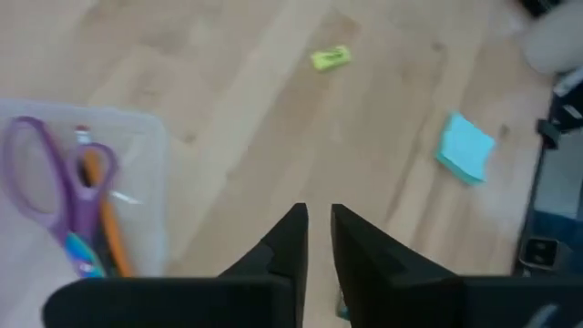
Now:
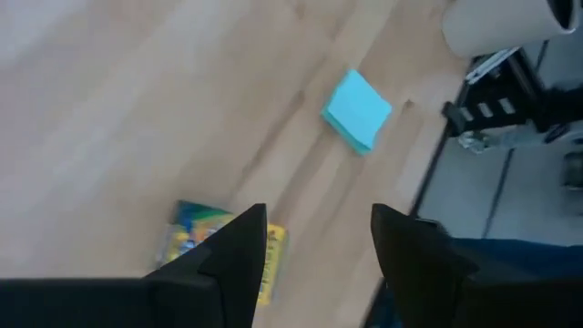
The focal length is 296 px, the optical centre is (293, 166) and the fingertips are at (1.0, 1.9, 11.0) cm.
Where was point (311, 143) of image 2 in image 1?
[431, 182]
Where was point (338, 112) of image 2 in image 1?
[450, 154]
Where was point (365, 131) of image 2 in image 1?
[474, 166]
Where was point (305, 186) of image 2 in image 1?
[432, 222]
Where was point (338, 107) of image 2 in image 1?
[450, 149]
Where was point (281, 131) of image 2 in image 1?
[407, 178]
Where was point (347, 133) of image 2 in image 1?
[460, 170]
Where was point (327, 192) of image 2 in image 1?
[450, 224]
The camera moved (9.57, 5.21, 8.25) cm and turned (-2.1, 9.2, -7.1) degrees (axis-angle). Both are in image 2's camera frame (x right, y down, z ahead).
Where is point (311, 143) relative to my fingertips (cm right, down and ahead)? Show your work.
Match in image 1: (431, 182)
Lens distortion: small
With the camera's turn undone = (431, 182) rotated by (2.1, -9.2, 7.1) degrees = (374, 184)
Shift in x = 374 − 311 = 63 px
Pixels from centre = 374 − 293 = 81 px
Depth = (focal length × move right − pixels from centre × move ahead) / shift = (296 × 9.57 − 81 × 8.25) / 63 = (2832.72 − 668.25) / 63 = 2164.47 / 63 = 34.4 cm
Right of the camera = (x − centre x) × depth / focal length = (311 − 293) × 34.4 / 296 = 2.1 cm
Down from the camera = (y − centre y) × depth / focal length = (143 − 166) × 34.4 / 296 = -2.7 cm
Offset = (right, down, depth) − fingertips = (2.1, -2.7, 34.4) − (1.0, 1.9, 11.0) = (1.1, -4.6, 23.4) cm
Is that point where the fingertips would close? no
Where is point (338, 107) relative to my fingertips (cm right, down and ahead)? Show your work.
Match in image 1: (450, 149)
Lens distortion: small
With the camera's turn undone = (450, 149) rotated by (2.1, -9.2, 7.1) degrees = (395, 155)
Shift in x = 395 − 338 = 57 px
Pixels from centre = 395 − 293 = 102 px
Depth = (focal length × move right − pixels from centre × move ahead) / shift = (296 × 9.57 − 102 × 8.25) / 57 = (2832.72 − 841.5) / 57 = 1991.22 / 57 = 34.9 cm
Right of the camera = (x − centre x) × depth / focal length = (338 − 293) × 34.9 / 296 = 5.3 cm
Down from the camera = (y − centre y) × depth / focal length = (107 − 166) × 34.9 / 296 = -7.0 cm
Offset = (right, down, depth) − fingertips = (5.3, -7.0, 34.9) − (1.0, 1.9, 11.0) = (4.3, -8.9, 23.9) cm
Is that point where the fingertips would close? no
